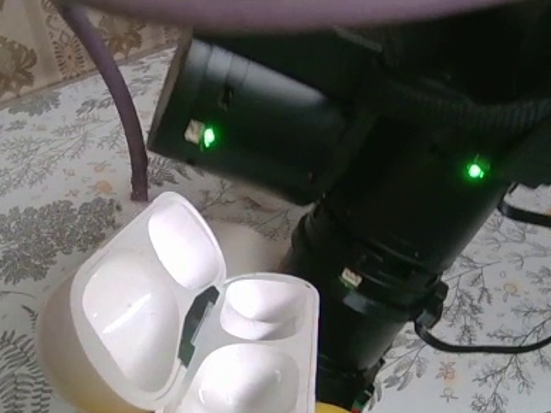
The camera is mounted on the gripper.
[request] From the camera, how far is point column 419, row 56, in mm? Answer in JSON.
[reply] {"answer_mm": 166}
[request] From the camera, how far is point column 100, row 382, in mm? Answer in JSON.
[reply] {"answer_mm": 65}
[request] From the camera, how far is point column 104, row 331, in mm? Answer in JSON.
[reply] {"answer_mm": 70}
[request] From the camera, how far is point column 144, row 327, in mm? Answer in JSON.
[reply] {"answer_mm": 78}
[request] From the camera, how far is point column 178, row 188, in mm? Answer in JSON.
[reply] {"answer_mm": 503}
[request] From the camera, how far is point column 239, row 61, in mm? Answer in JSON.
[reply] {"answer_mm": 159}
